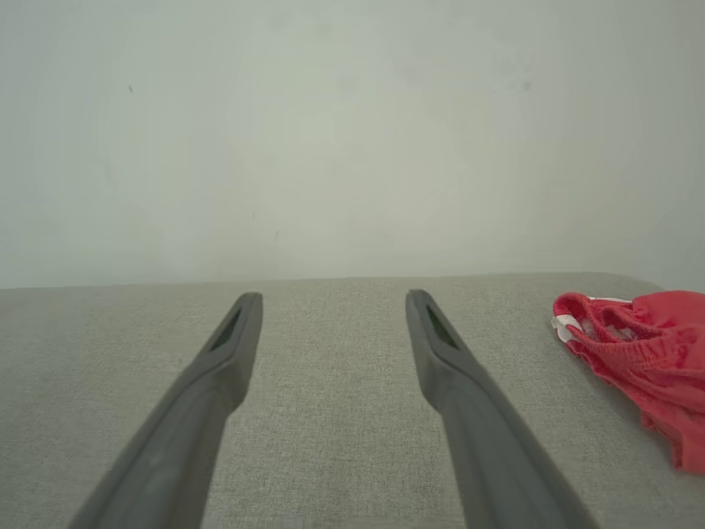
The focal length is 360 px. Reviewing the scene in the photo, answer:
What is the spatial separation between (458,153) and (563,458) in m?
0.447

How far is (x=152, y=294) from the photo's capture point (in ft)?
1.471

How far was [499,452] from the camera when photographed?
0.063 m

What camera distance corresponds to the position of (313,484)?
202 millimetres

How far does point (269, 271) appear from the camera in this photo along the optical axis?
2.144 feet

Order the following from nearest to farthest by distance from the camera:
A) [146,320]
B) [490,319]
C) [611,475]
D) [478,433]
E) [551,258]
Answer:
[478,433], [611,475], [490,319], [146,320], [551,258]

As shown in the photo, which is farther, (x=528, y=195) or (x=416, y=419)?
(x=528, y=195)

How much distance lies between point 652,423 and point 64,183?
2.778ft

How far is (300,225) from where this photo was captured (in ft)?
2.019

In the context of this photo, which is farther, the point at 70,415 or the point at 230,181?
the point at 230,181

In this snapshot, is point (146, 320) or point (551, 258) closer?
point (146, 320)

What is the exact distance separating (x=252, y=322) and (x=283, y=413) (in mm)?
177

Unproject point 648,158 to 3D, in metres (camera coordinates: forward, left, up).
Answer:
(0.528, -0.430, 0.154)

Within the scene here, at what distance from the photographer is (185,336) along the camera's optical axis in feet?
1.141

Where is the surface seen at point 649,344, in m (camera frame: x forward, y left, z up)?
(0.208, -0.176, -0.047)

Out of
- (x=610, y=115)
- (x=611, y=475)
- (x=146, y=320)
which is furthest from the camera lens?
(x=610, y=115)

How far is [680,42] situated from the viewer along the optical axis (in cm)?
47.5

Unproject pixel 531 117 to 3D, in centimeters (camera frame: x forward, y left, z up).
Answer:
(52.5, -25.3, 20.7)

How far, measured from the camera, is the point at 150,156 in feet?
1.950

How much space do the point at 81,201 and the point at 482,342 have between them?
27.74 inches

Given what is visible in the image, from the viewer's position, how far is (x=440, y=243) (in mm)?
605

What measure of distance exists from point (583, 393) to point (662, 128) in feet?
1.549

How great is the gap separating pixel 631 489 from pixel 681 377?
0.237 feet
